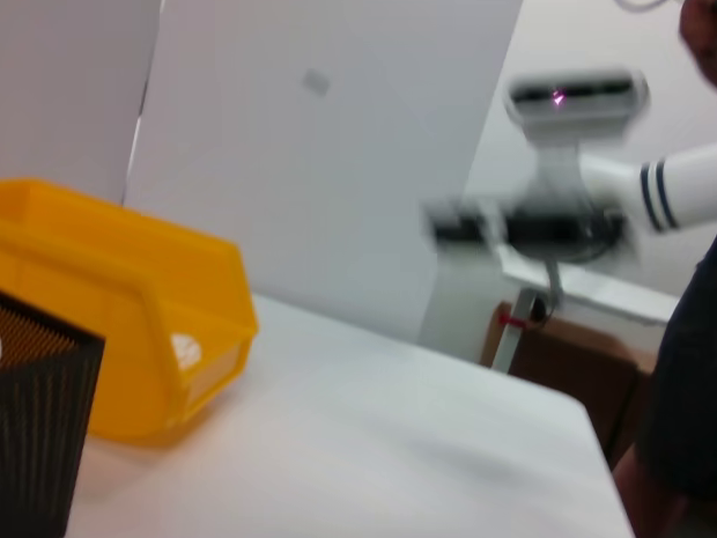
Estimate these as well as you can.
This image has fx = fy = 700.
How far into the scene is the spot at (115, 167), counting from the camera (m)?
0.846 metres, roughly.
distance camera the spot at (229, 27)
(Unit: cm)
Close to 82.0 centimetres.
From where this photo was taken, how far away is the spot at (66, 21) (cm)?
About 67.8 centimetres.
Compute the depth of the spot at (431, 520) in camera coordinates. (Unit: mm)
The camera is 470 millimetres from the spot at (431, 520).
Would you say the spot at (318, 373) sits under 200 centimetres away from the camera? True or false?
True
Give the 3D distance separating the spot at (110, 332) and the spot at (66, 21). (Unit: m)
Approximately 0.390 metres.
